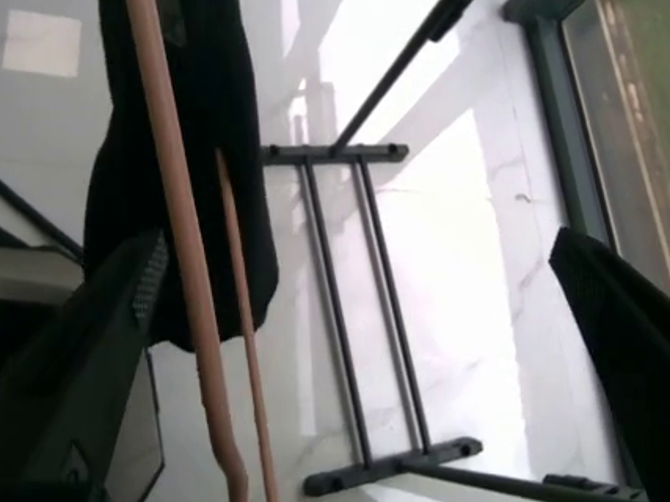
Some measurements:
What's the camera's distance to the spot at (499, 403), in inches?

Maybe 48.2 in.

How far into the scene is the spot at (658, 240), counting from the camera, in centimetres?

The depth is 131.8 cm.

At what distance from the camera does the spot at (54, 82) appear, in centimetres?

Maybe 106.2 cm.

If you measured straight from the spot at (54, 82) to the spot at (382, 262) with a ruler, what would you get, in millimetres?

I'd say 818 mm.

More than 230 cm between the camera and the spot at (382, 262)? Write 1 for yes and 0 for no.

0

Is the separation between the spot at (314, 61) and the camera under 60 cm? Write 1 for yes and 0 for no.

0

